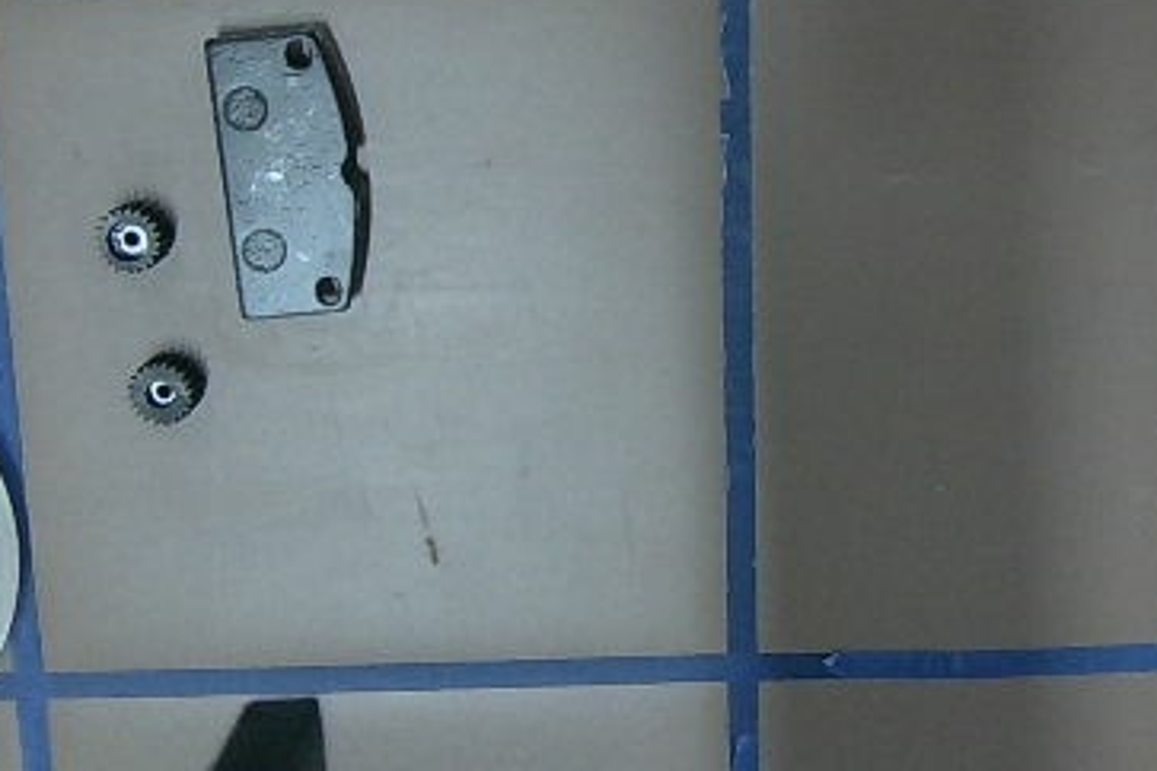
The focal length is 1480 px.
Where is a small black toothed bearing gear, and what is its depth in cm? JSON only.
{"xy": [167, 390], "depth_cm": 47.7}
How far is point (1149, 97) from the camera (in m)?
0.464
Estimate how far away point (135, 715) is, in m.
0.501
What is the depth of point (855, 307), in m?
0.476
